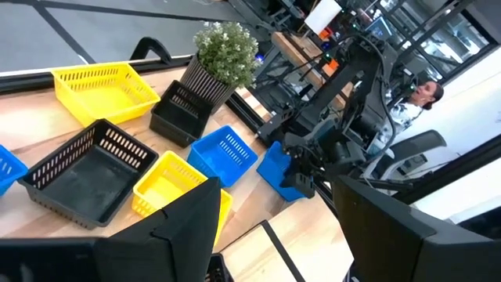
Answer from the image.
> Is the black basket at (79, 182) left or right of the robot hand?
left
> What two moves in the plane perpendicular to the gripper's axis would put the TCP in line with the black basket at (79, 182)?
left 0.274 m, then down 0.130 m
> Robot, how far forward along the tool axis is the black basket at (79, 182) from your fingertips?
0.240 m
